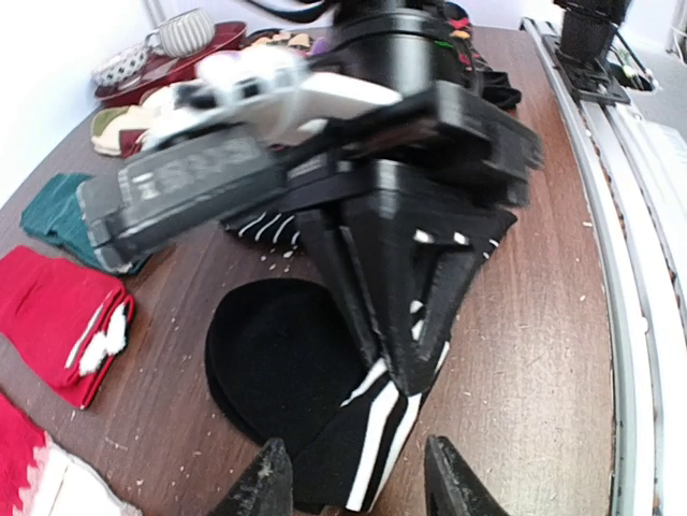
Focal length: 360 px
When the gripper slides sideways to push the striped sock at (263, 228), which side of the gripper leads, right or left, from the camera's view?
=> left
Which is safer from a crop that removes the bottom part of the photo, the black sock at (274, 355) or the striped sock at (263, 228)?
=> the striped sock
